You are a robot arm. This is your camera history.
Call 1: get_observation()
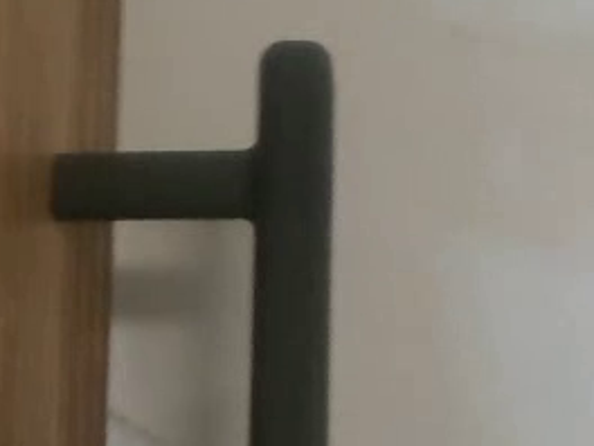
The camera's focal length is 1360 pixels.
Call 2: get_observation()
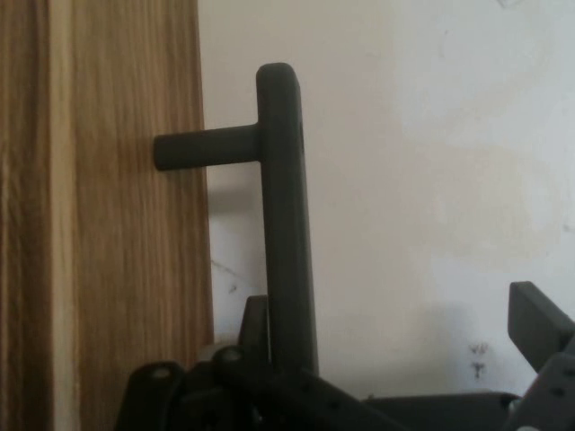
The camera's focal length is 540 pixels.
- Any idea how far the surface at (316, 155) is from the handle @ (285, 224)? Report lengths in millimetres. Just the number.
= 84
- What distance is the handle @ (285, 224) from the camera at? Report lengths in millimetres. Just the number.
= 180
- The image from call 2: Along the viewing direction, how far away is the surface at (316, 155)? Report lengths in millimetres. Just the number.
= 257
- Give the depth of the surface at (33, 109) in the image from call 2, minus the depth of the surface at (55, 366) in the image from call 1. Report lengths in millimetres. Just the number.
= -124
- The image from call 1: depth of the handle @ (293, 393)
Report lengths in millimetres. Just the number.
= 251
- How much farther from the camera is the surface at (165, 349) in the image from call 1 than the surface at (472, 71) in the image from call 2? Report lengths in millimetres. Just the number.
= 75
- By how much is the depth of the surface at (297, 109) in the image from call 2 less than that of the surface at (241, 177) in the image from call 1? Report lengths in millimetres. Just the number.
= 73
